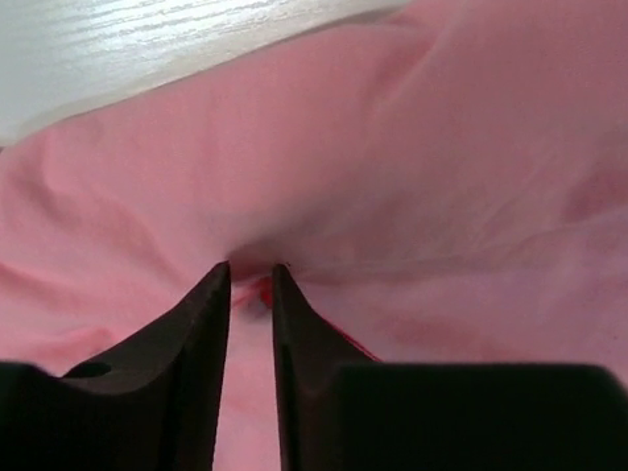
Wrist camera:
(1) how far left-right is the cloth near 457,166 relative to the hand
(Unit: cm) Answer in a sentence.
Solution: The lateral move that lines the hand up with the cloth near 457,166 is 5.4 cm right.
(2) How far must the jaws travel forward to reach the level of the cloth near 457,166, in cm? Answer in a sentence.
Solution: The axial distance from the jaws to the cloth near 457,166 is 1.4 cm.
